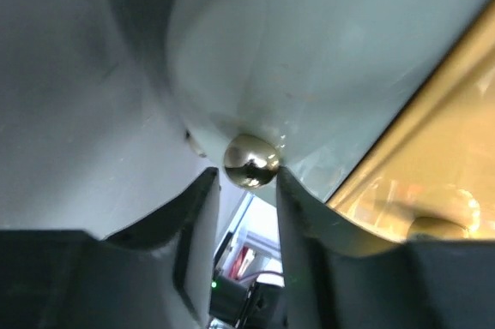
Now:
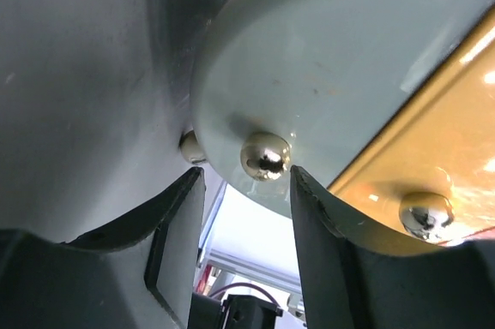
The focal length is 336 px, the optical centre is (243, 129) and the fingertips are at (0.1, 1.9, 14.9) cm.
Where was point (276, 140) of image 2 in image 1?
[261, 145]
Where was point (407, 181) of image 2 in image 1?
[416, 204]
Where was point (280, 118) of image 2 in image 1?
[263, 121]
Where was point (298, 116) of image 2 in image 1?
[280, 121]
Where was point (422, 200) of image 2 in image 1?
[434, 227]
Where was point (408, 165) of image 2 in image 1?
[416, 185]
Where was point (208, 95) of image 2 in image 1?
[185, 92]
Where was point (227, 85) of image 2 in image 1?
[199, 83]
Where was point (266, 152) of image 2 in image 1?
[250, 158]
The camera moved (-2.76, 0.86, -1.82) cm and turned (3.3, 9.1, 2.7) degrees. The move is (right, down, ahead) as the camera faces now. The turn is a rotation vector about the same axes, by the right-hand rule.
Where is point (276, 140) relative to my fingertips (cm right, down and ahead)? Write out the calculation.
In image 1: (261, 145)
Lens distortion: small
Without the rotation = (261, 145) rotated by (-3.3, -9.1, -2.7) degrees = (209, 165)
Shift in x = 209 - 276 = -67 px
Pixels from centre = 209 - 243 = -34 px
Depth = (focal length × move right - pixels from centre × move ahead) / shift = (336 × (-2.76) - (-34) × (-1.82)) / (-67) = (-927.36 - 61.88) / (-67) = -989.24 / (-67) = 14.8 cm
Right of the camera = (x - centre x) × depth / focal length = (276 - 243) × 14.8 / 336 = 1.5 cm
Down from the camera = (y - centre y) × depth / focal length = (140 - 129) × 14.8 / 336 = 0.5 cm
From the fingertips = (right, down, depth) - fingertips = (1.5, 0.5, 14.8) - (0.1, 1.9, 14.9) = (1.4, -1.4, -0.1) cm
Is that point where the fingertips would close? maybe
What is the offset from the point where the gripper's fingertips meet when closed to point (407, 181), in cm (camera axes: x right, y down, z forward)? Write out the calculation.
In image 1: (416, 204)
Lens distortion: small
Without the rotation = (416, 204) rotated by (-3.3, -9.1, -2.7) degrees = (358, 212)
Shift in x = 358 - 407 = -49 px
Pixels from centre = 358 - 243 = 115 px
Depth = (focal length × move right - pixels from centre × move ahead) / shift = (336 × (-2.76) - 115 × (-1.82)) / (-49) = (-927.36 - (-209.3)) / (-49) = -718.06 / (-49) = 14.7 cm
Right of the camera = (x - centre x) × depth / focal length = (407 - 243) × 14.7 / 336 = 7.2 cm
Down from the camera = (y - centre y) × depth / focal length = (181 - 129) × 14.7 / 336 = 2.3 cm
From the fingertips = (right, down, depth) - fingertips = (7.2, 2.3, 14.7) - (0.1, 1.9, 14.9) = (7.1, 0.4, -0.2) cm
Is that point where the fingertips would close? no
